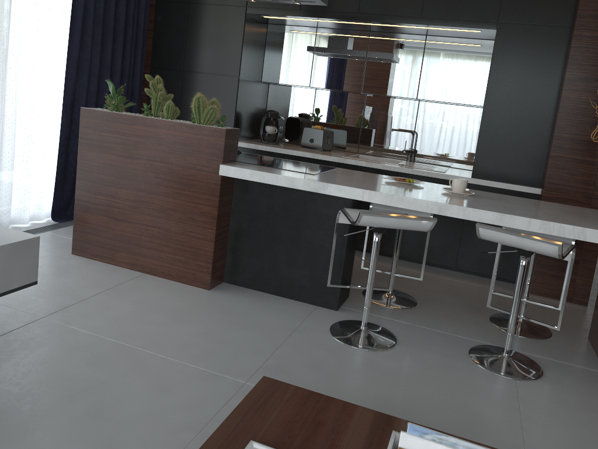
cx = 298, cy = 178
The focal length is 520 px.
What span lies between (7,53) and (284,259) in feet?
7.68

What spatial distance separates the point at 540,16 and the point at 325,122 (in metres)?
2.06

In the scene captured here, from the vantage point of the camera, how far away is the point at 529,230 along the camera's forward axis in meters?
2.41

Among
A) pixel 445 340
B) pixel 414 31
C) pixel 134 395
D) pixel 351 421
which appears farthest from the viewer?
pixel 414 31

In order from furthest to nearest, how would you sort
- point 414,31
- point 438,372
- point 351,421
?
point 414,31
point 438,372
point 351,421

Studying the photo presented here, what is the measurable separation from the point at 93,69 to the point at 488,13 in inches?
123

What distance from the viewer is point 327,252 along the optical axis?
2977 mm

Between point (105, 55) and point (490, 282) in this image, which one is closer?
point (490, 282)

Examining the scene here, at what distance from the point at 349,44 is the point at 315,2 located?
4.62 feet

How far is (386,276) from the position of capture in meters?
3.76

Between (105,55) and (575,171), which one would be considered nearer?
(575,171)

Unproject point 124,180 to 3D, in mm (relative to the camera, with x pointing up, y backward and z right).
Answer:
(-16, -3196, -1084)

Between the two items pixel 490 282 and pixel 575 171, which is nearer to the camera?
pixel 575 171

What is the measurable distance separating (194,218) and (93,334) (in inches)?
35.3

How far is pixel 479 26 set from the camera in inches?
151

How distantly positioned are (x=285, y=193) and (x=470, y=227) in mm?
1726

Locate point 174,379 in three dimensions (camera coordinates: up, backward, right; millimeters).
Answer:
(-810, -2077, -500)

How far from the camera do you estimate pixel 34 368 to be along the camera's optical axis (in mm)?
2032

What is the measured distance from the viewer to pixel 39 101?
3.87 m

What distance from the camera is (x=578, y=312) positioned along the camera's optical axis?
3489 mm

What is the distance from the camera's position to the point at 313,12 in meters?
4.25

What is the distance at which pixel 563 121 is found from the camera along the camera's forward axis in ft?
11.7

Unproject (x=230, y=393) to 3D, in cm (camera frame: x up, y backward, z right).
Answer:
(-85, -203, -27)
